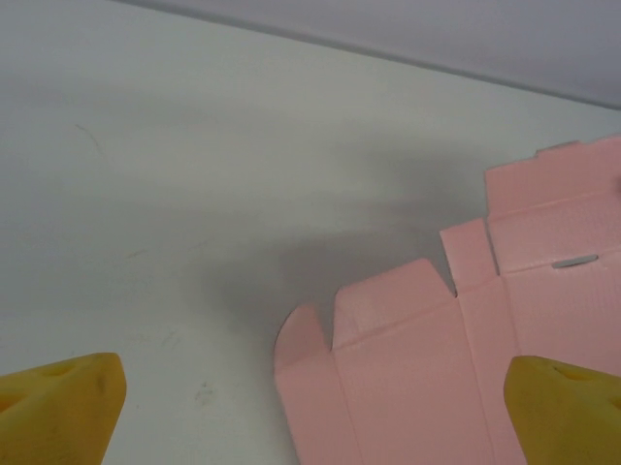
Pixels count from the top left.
* **range to point <216, 444> (cm):** 26.1
* **3D dist point <259, 93> to point <227, 357> (cm):** 29.4
* **point <195, 199> camera distance (cm):** 34.8
* **distance from camera to point <259, 93> (cm):** 43.5
* **estimated 3D distance, point <216, 444> to point <195, 199> (cm):** 20.1
